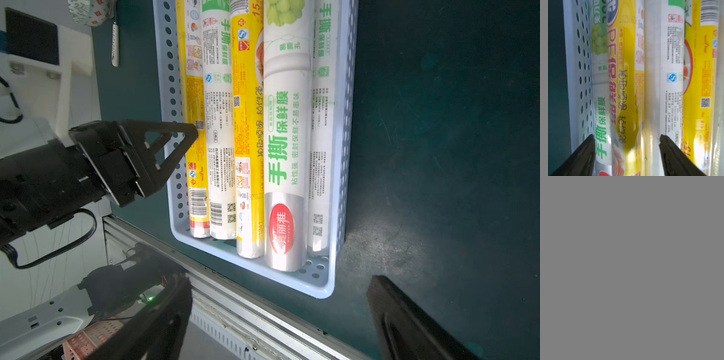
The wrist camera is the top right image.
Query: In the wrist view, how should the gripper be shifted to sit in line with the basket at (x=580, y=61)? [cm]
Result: About 5.2 centimetres left and 6.2 centimetres up.
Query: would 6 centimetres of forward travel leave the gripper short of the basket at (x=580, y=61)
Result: Nope.
